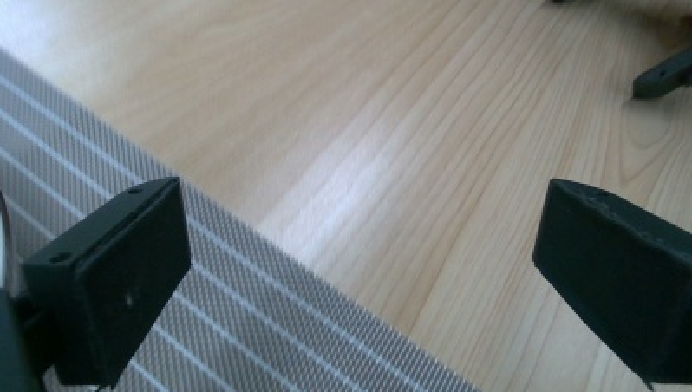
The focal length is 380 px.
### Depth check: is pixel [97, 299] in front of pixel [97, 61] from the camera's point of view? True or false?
True

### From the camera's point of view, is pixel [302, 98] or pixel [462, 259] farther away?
Pixel [302, 98]

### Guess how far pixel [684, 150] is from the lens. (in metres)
0.208 m

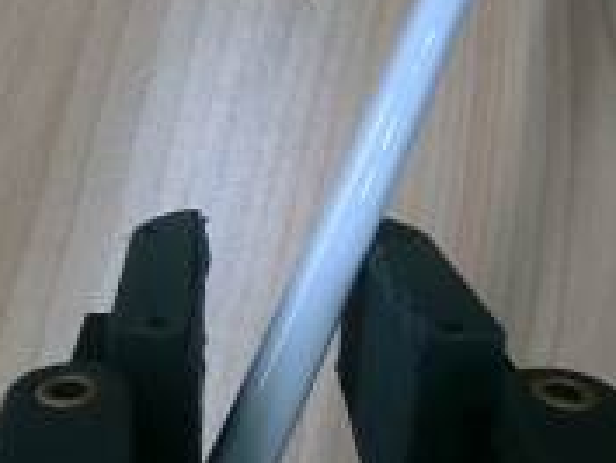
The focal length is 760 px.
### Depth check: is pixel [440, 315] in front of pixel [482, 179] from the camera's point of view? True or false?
True

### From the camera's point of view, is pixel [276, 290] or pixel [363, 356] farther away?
Pixel [276, 290]

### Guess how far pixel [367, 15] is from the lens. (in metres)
0.194 m

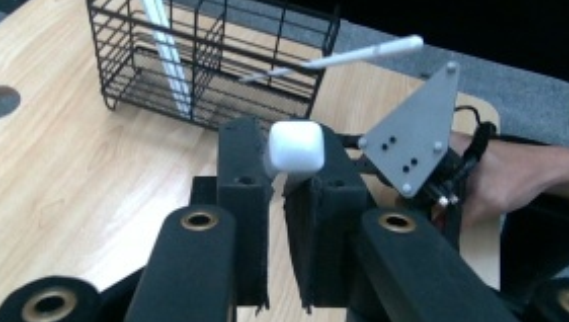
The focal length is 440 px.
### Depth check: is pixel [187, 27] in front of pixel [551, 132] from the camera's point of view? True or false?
True

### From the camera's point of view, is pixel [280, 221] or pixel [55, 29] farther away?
Pixel [55, 29]

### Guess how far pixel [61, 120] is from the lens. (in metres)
0.429 m

